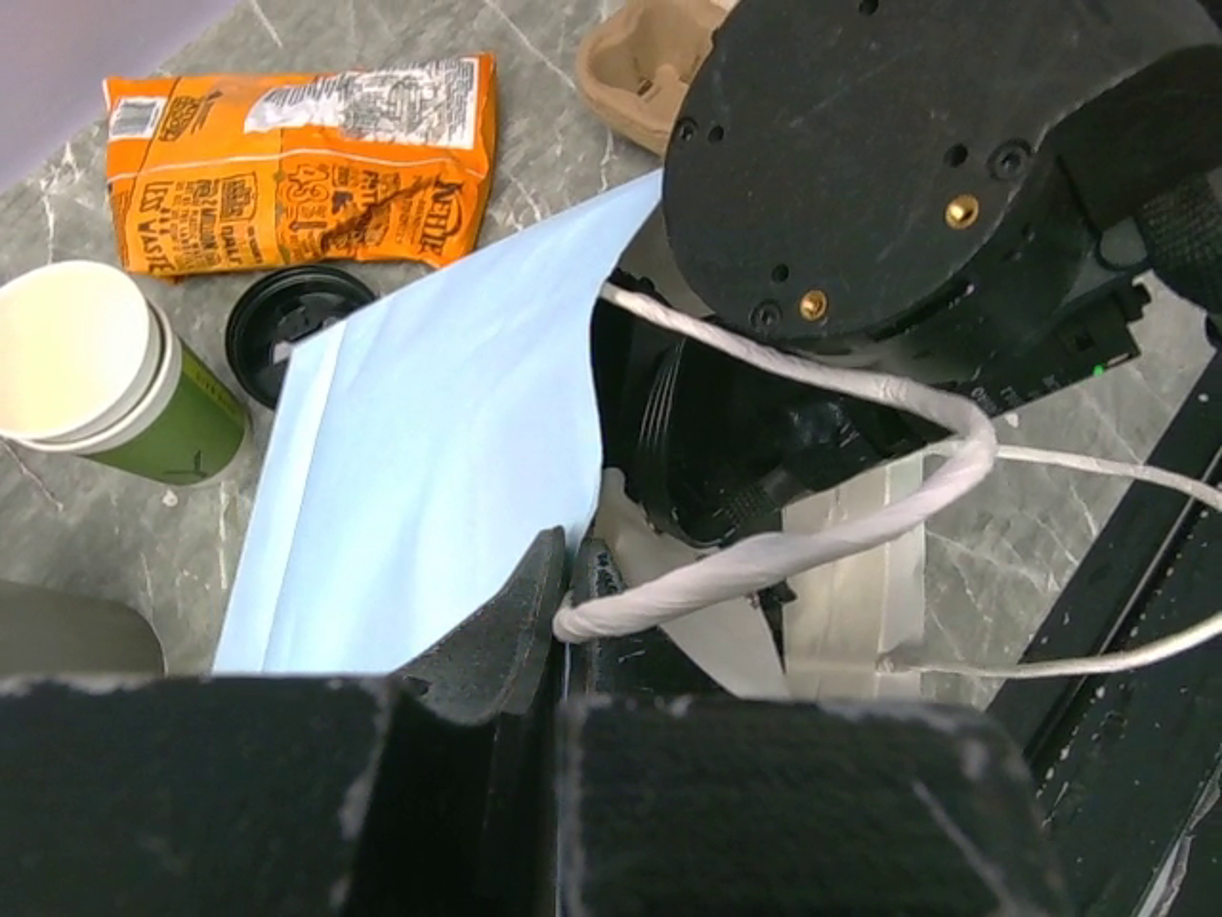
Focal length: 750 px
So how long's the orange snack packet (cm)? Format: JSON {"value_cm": 24.7}
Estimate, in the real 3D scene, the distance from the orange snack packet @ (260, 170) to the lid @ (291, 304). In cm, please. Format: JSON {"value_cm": 9.2}
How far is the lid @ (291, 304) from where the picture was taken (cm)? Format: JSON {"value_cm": 45.1}
